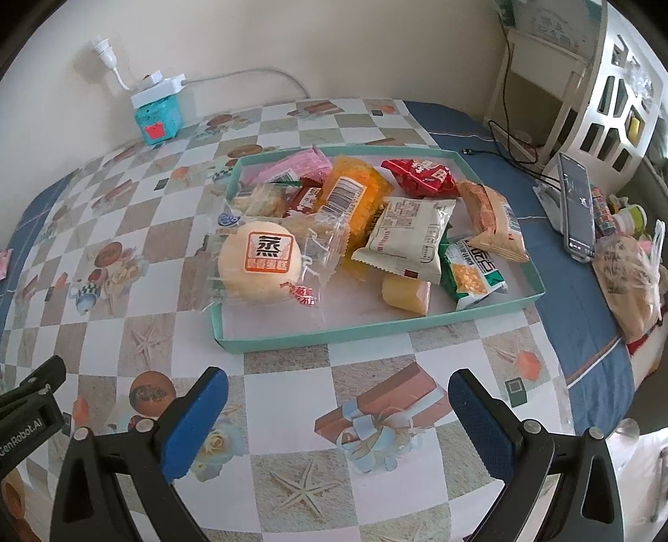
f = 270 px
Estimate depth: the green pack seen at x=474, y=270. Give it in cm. 20.8 centimeters
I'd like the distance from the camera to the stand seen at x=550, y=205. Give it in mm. 321 millimeters
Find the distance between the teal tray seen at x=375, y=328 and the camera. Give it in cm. 18.5 centimeters
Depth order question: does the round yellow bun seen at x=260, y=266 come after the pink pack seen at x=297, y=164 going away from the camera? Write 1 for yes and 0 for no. 0
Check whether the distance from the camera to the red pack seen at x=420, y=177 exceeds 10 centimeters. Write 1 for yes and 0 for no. 1
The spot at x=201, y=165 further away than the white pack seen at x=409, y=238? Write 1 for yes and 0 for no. 1
